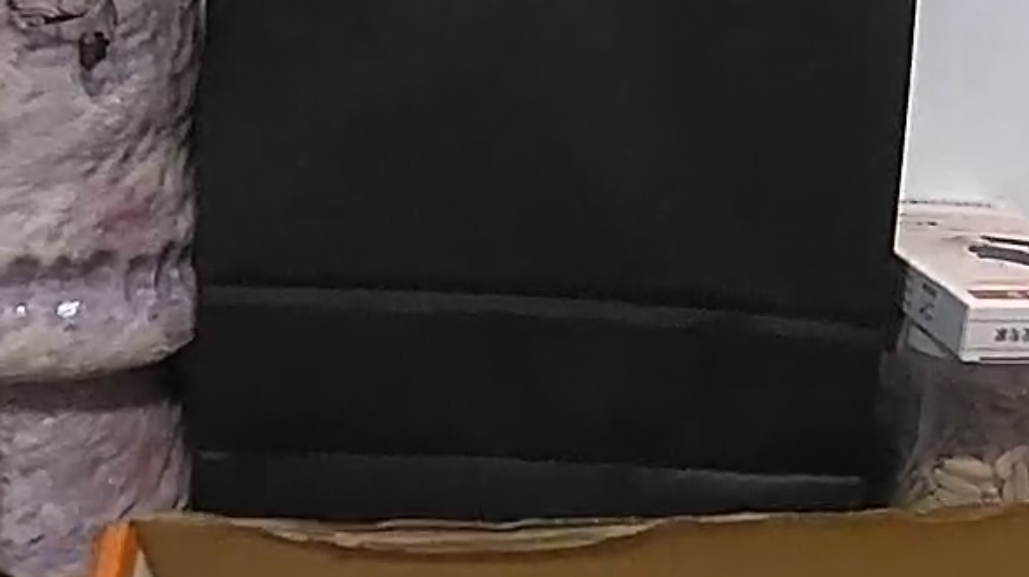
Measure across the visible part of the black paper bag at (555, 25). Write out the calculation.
Physical size ≈ 24.6 cm
Edges: (211, 6), (910, 45)
Size in pixels = √((910 − 211)² + (45 − 6)²) = 700 px
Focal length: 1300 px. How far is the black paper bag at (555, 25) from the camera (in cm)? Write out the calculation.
Distance = focal length × physical size / size in pixels = 1300 × 24.6 / 700 = 45.7 cm
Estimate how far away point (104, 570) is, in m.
0.319
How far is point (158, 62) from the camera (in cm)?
45.5
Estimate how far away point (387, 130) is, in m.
0.453
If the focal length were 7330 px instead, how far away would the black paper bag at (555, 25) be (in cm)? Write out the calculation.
Distance = focal length × physical size / size in pixels = 7330 × 24.6 / 700 = 257.6 cm
